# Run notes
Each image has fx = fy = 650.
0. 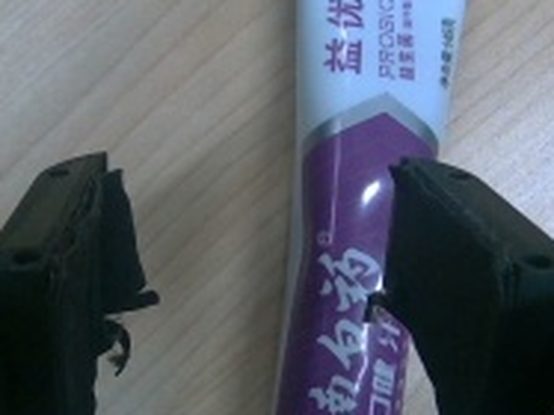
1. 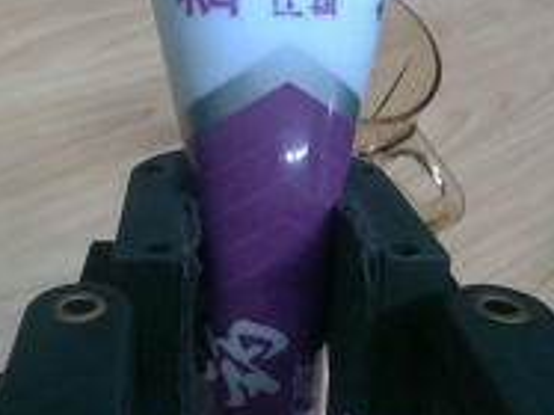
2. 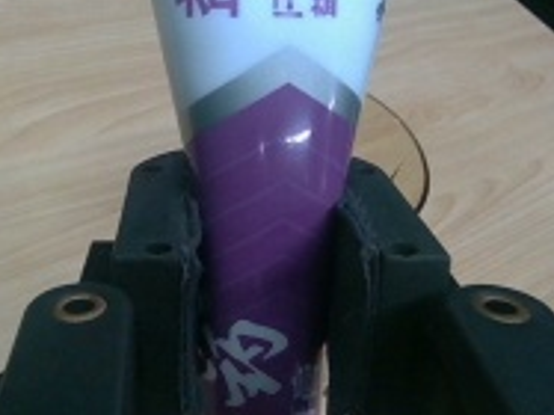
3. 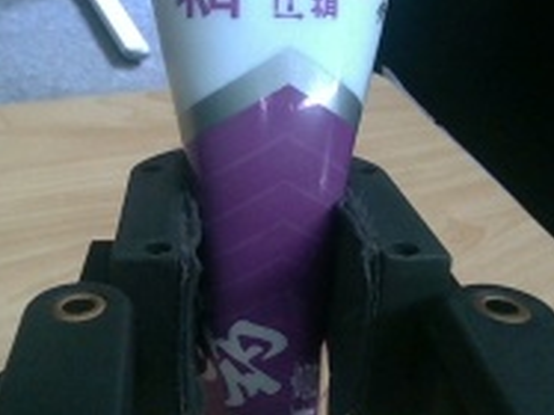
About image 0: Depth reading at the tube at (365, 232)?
13.9 centimetres

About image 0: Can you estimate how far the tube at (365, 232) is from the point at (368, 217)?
0.3 centimetres

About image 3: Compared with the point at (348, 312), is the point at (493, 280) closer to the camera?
Nope

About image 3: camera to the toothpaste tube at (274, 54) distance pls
8.2 centimetres

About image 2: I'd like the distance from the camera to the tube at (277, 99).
8.4 centimetres

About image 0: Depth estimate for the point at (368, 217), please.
13.9 centimetres

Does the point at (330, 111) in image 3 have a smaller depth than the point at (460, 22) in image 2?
Yep

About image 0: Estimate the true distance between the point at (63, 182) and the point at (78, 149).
7.1 centimetres

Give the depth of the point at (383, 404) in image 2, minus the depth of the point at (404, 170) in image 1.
-12.9 centimetres

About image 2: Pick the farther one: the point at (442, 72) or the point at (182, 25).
The point at (442, 72)

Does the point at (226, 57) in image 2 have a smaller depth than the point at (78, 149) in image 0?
Yep

